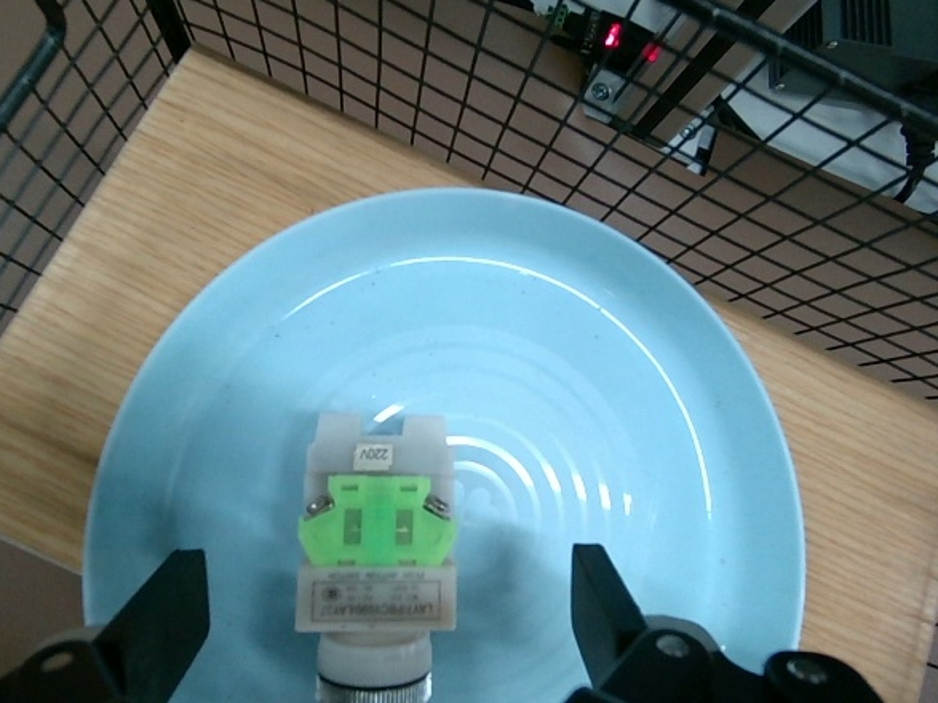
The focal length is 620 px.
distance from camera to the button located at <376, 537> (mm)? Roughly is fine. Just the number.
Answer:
146
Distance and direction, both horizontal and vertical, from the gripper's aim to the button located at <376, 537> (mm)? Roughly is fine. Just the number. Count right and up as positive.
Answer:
-3, +14
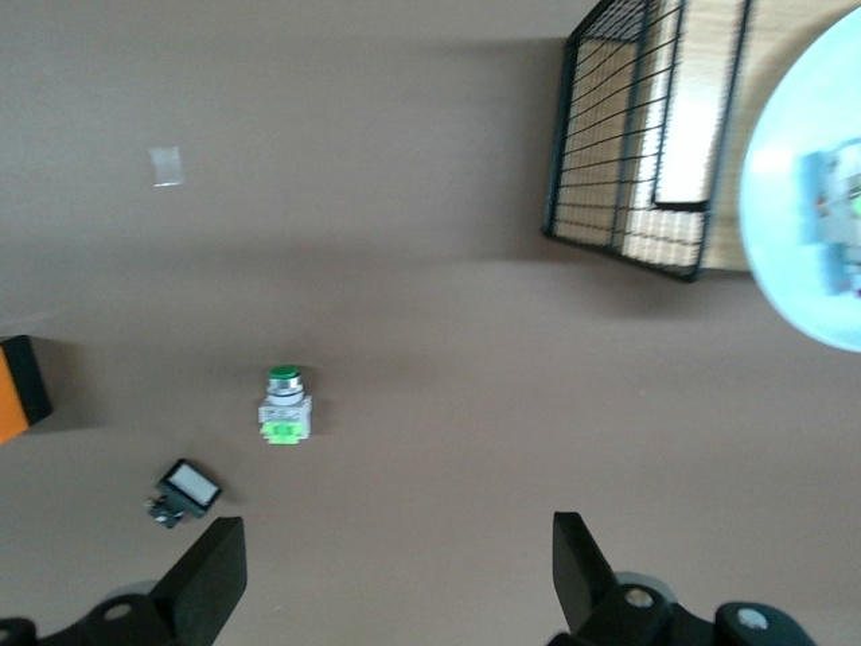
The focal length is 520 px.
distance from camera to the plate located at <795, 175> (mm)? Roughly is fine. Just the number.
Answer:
281
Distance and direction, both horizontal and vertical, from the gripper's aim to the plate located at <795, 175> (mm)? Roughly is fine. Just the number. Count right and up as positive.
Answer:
+206, +135
